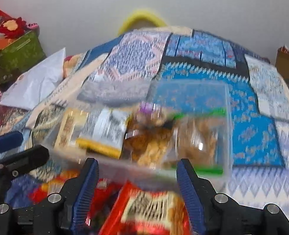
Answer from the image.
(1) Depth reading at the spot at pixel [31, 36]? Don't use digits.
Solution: One thousand three hundred millimetres
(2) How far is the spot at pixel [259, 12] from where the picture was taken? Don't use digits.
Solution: Nine hundred fifty-four millimetres
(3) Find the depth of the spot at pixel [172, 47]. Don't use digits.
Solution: Four hundred seventy-one millimetres
